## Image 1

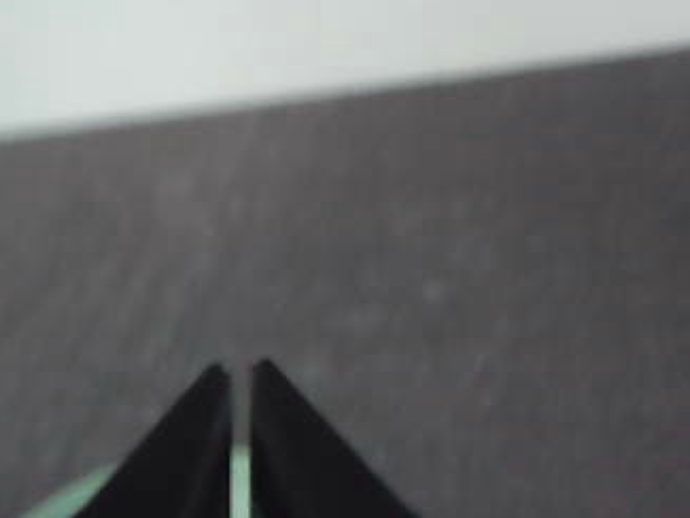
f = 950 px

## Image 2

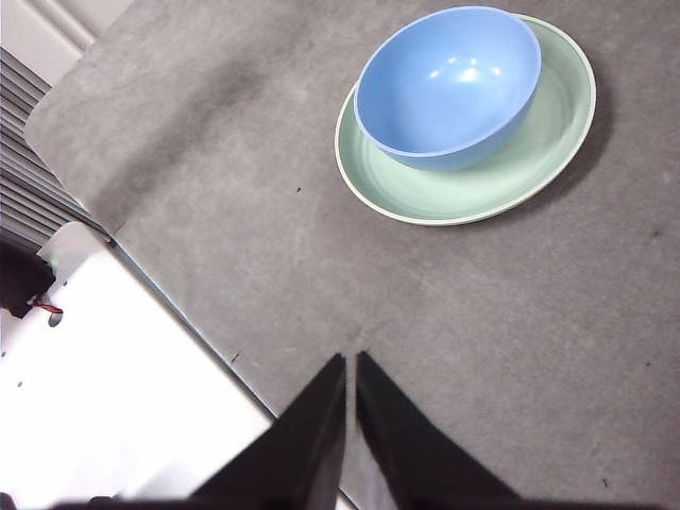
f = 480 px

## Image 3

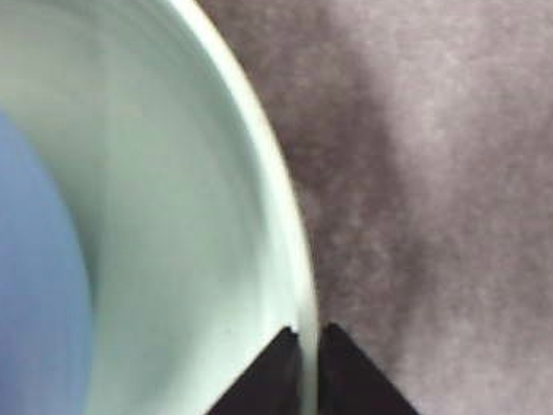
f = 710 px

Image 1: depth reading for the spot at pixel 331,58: 773 mm.
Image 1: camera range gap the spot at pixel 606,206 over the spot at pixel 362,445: 128 mm.
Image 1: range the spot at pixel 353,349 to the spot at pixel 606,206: 186 mm.
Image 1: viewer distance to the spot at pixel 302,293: 577 mm.
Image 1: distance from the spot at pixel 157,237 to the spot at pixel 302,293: 135 mm.
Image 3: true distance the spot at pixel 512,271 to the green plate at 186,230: 68 mm.
